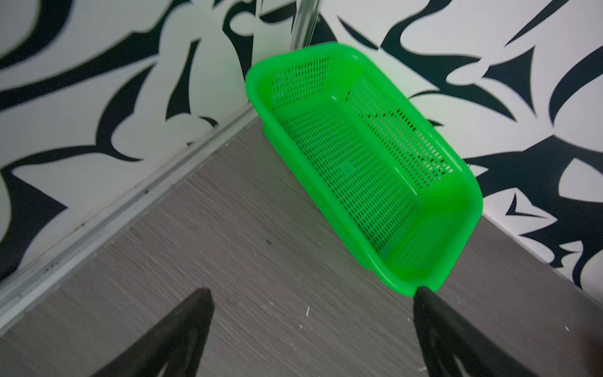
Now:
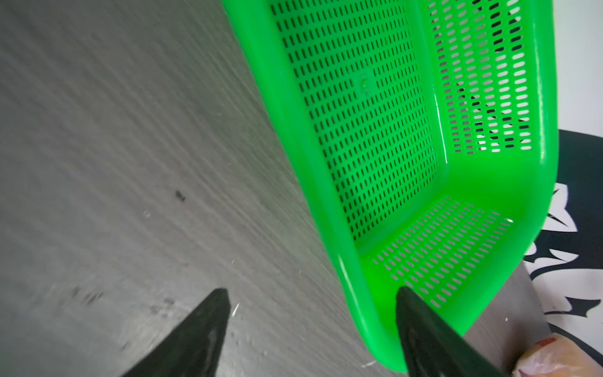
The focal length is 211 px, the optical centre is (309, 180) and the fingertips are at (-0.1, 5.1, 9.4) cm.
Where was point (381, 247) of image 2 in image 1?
[393, 256]
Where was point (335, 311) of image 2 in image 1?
[377, 313]
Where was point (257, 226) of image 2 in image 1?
[309, 254]
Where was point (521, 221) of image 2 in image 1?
[467, 211]
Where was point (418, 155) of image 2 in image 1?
[395, 196]
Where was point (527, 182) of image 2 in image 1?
[461, 188]
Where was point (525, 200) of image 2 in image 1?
[465, 198]
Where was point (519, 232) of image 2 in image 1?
[467, 217]
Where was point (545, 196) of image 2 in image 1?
[475, 192]
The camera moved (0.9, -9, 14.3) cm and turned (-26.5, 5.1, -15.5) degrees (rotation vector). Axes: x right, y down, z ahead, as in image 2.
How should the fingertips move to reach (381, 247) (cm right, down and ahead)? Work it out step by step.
In image 1: (393, 256)
Lens distortion: small
With the camera's turn undone = (393, 256) rotated by (26.5, -5.1, 15.5) degrees = (358, 171)
Parallax in y = 171 - 247 = -76 px
Pixels from centre = 171 - 180 = -9 px
Depth = (focal length · move down - pixels from centre · move ahead) / parallax = (211 · (-9) - (-9) · 14.3) / (-76) = (-1899 - (-128.7)) / (-76) = -1770.3 / (-76) = 23.3 cm
Right of the camera ≈ 8.0 cm
Down from the camera ≈ 7.0 cm
From the fingertips = (right, down, depth) - fingertips = (8.0, 7.0, 23.3) - (-0.1, 5.1, 9.4) = (8.1, 1.9, 13.9) cm
If I closed now, would that point be between the fingertips? no
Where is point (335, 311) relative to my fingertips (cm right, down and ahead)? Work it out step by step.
In image 1: (377, 313)
Lens distortion: small
With the camera's turn undone = (377, 313) rotated by (26.5, -5.1, 15.5) degrees = (328, 209)
Parallax in y = 209 - 311 = -102 px
Pixels from centre = 209 - 180 = 29 px
Depth = (focal length · move down - pixels from centre · move ahead) / parallax = (211 · (-9) - 29 · 14.3) / (-102) = (-1899 - 414.7) / (-102) = -2313.7 / (-102) = 22.7 cm
Right of the camera ≈ 2.8 cm
Down from the camera ≈ 13.2 cm
From the fingertips = (right, down, depth) - fingertips = (2.8, 13.2, 22.7) - (-0.1, 5.1, 9.4) = (2.9, 8.1, 13.3) cm
If I closed now, would that point be between the fingertips? no
